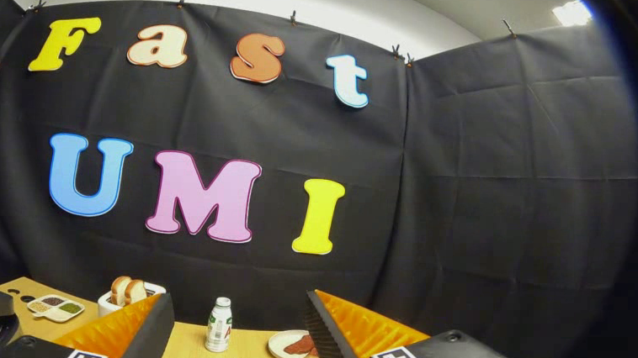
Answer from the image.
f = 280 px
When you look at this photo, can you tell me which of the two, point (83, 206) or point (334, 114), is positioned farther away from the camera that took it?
point (334, 114)
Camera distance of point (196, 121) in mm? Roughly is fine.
841
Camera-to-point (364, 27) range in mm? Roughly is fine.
1351
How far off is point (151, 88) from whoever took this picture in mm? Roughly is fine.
776
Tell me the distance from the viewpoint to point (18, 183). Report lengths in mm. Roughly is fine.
506
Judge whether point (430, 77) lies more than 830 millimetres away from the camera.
Yes
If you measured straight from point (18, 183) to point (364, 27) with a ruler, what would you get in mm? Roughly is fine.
1899
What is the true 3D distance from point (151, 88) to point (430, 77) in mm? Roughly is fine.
1308
